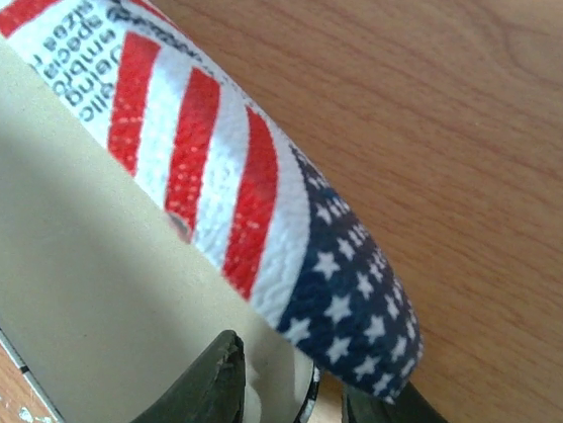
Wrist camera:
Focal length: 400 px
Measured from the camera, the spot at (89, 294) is 4.4 in away.
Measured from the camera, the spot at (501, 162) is 3.4 in away.
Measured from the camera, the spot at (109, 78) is 1.7 in away.
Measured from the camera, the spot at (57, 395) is 4.5 in away.
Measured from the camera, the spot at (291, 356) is 3.6 in away.
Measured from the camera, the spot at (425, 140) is 3.6 in away.
